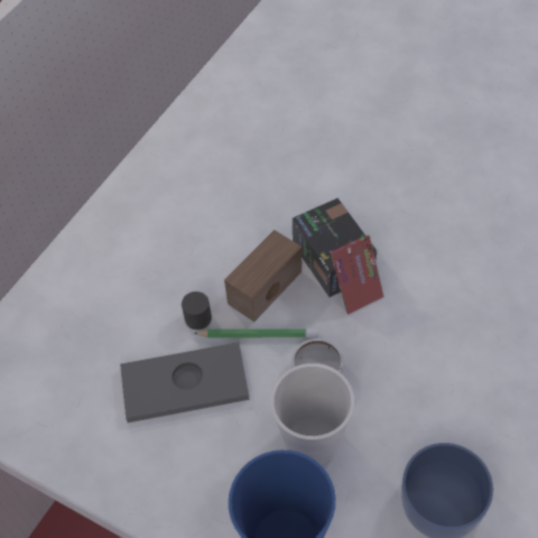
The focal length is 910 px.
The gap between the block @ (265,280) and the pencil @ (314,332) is 1.1 centimetres.
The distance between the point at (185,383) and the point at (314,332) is 14.3 centimetres.
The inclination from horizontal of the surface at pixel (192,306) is 1°.
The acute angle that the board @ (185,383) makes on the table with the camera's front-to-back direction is 83°.
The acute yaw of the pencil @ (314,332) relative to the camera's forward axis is 85°.
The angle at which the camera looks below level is 56°.
